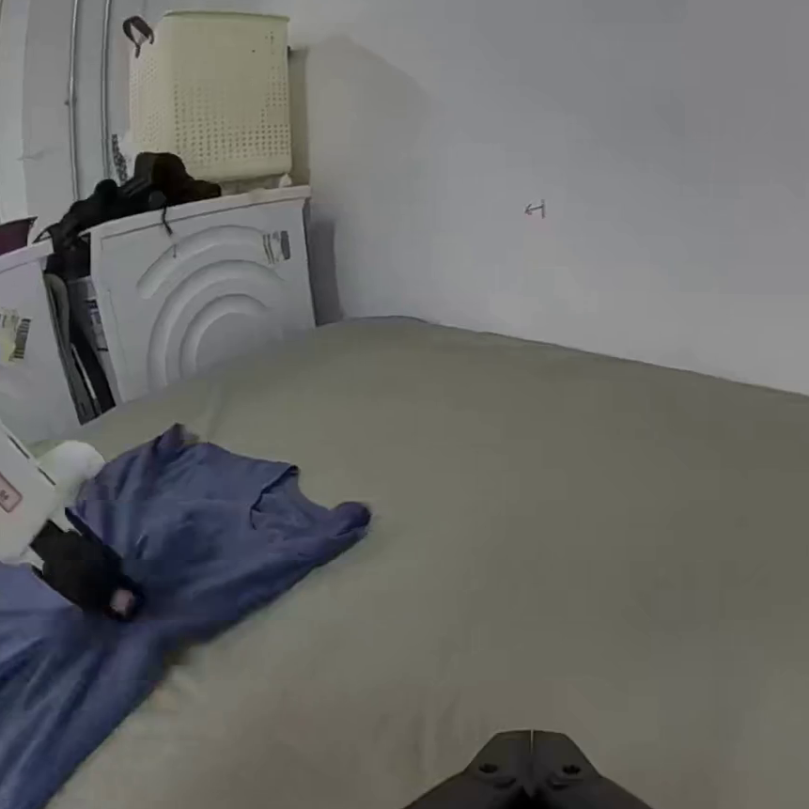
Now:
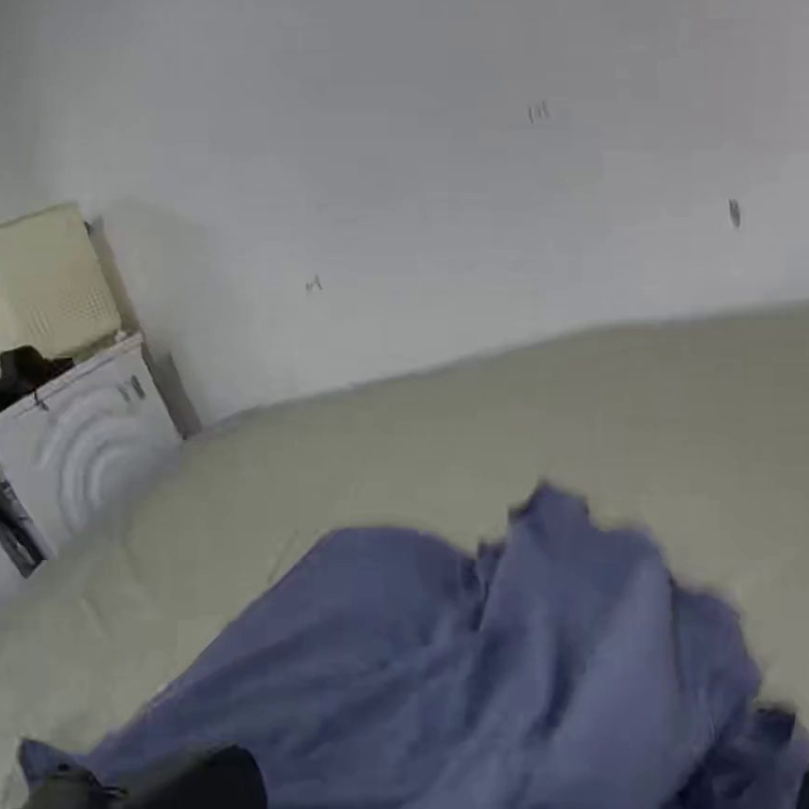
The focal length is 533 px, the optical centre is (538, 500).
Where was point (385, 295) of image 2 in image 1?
[618, 259]
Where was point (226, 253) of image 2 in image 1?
[443, 136]
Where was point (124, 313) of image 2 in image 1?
[297, 158]
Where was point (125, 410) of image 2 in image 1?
[262, 265]
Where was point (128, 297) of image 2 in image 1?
[307, 142]
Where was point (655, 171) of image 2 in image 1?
out of view
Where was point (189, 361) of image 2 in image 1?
[352, 237]
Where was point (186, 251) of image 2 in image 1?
[395, 116]
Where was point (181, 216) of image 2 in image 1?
[404, 76]
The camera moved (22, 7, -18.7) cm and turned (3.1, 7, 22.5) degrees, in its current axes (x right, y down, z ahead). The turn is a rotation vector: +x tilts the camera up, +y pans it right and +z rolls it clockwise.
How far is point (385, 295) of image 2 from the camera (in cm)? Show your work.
In image 1: (618, 259)
Lens distortion: too large to triangulate
Depth: about 117.4 cm
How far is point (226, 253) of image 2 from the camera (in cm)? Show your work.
In image 1: (443, 136)
Lens distortion: too large to triangulate
Depth: about 117.5 cm
